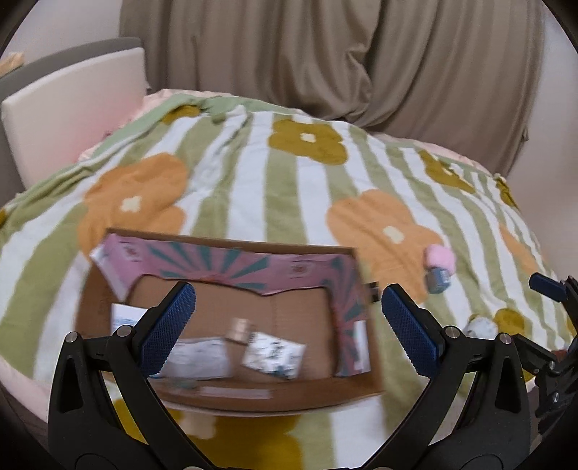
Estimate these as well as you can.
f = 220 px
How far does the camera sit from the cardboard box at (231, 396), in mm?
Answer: 149 millimeters
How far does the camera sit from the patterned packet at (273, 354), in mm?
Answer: 224 millimeters
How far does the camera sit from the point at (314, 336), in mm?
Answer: 266 millimeters
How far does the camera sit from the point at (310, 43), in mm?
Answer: 670 millimeters
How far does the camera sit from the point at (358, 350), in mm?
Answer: 189 millimeters
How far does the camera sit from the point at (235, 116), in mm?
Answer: 660 millimeters
